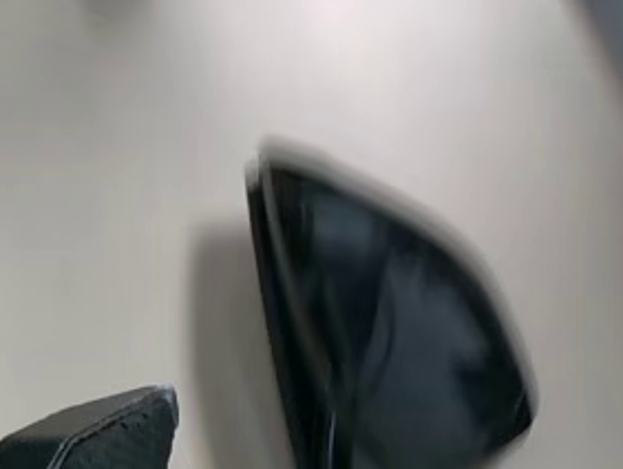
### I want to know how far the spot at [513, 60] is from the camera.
0.226 m

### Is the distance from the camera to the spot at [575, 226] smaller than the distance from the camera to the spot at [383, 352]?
No

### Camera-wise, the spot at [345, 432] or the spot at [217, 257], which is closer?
The spot at [345, 432]

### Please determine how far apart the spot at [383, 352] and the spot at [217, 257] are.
0.044 m

